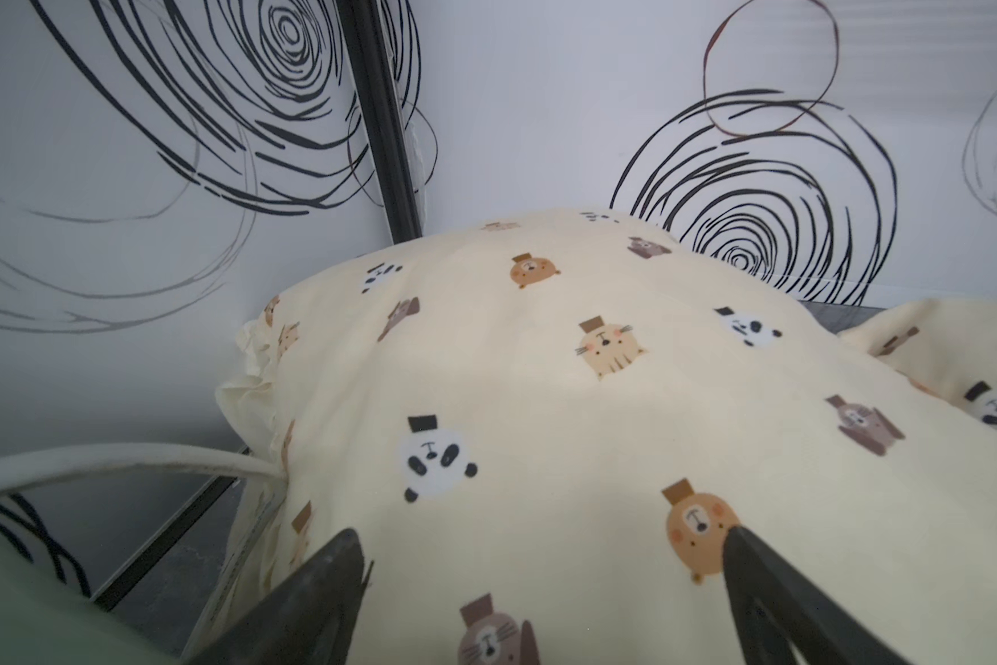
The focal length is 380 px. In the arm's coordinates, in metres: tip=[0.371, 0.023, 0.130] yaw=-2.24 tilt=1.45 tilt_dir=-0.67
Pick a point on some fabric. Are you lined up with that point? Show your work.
Fabric: at (551, 397)
Spot straight below the gripper: (543, 601)
Error right in the picture ≈ 0.004 m
Error up in the picture ≈ 0.062 m
Picture right, in the arm's axes = (cos(yaw), sin(yaw)) = (cos(-2.24), sin(-2.24)) = (-0.620, -0.784)
Picture up, in the arm's axes = (-sin(yaw), cos(yaw)) = (0.784, -0.620)
Move = error right * picture right + error up * picture up = 0.004 * (-0.620, -0.784) + 0.062 * (0.784, -0.620) = (0.046, -0.042) m
New position = tip + move = (0.371, 0.023) + (0.046, -0.042) = (0.417, -0.019) m
Distance to move = sqrt(0.046^2 + (-0.042)^2) = 0.062 m
Lined up (within 0.02 m)? 0.062 >= 0.02, so no
